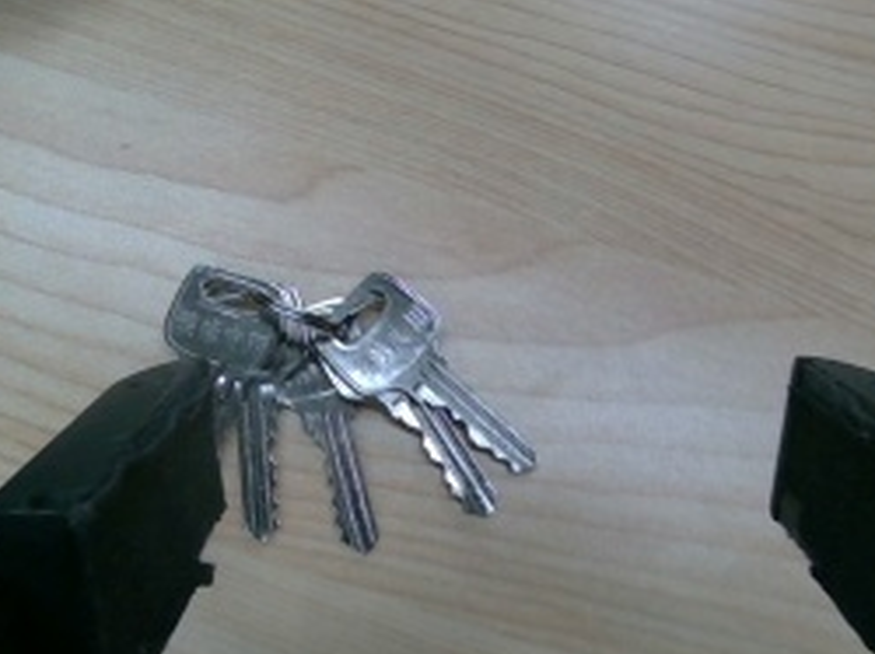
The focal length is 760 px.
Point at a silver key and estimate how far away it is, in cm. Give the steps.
Pixel: (383, 358)
Endpoints: (338, 305), (535, 463)
Size in pixels = √((535 - 338)² + (463 - 305)²) = 253 px
Real size ≈ 5.2 cm
Depth = focal length · real size / size in pixels = 760 · 5.2 / 253 = 15.6 cm
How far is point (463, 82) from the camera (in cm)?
17.6
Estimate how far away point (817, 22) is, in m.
0.18
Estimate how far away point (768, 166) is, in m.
0.17
